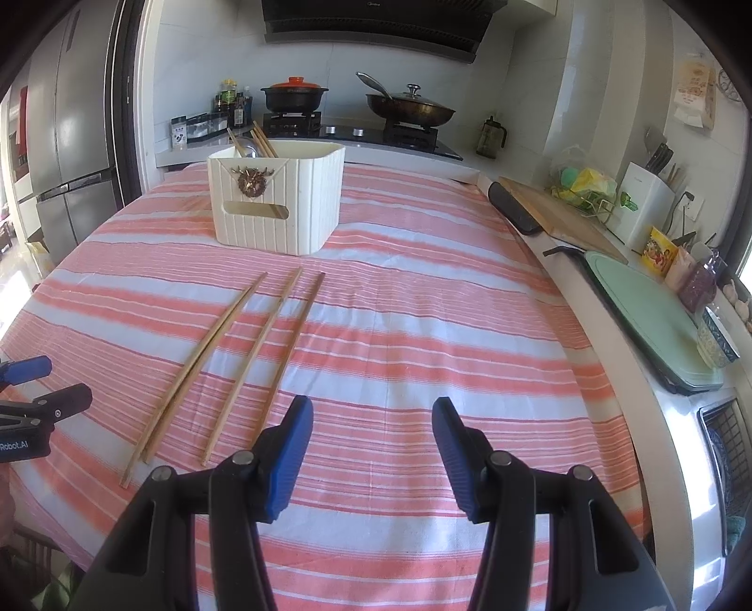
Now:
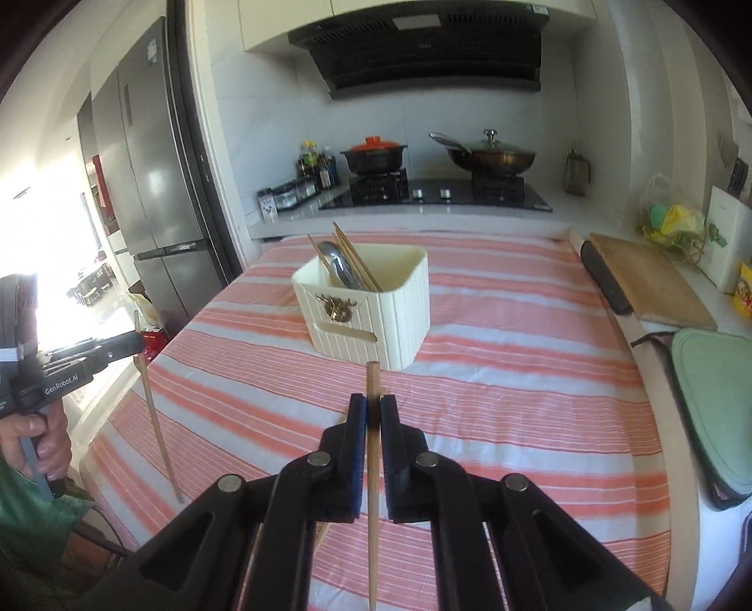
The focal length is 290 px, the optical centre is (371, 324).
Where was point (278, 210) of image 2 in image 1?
[188, 140]
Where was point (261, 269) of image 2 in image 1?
[165, 187]
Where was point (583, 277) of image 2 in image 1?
[489, 211]
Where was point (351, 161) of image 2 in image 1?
[269, 98]
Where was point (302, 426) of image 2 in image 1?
[201, 306]
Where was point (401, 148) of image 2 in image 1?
[321, 91]
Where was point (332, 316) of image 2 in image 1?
[244, 190]
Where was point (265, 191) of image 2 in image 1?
[180, 119]
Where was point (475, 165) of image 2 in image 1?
[392, 112]
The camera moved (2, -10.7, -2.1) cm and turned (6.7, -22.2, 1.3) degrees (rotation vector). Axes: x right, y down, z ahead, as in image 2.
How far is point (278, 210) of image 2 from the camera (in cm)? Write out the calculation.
Same point in image 1: (188, 140)
Lens distortion: too large to triangulate
Depth by eye ≈ 97.5 cm
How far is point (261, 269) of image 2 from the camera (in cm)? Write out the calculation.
Same point in image 1: (165, 187)
Lens distortion: too large to triangulate
Depth by eye ≈ 71.9 cm
